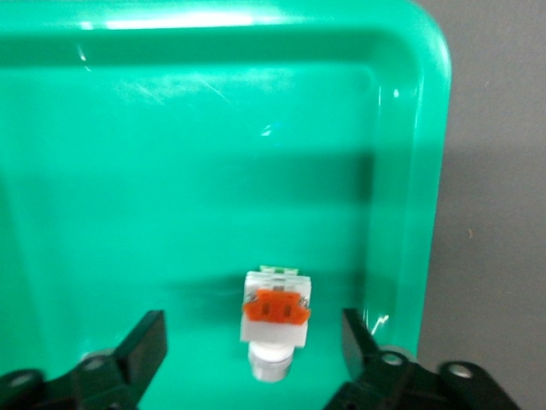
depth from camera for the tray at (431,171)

154 mm.

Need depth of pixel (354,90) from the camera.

170 mm.

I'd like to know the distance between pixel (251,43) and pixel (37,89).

118 mm.

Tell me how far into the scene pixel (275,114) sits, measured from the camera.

176 mm.

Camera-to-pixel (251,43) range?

153 mm.

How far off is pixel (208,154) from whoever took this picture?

183 mm.

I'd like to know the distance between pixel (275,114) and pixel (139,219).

100 mm.

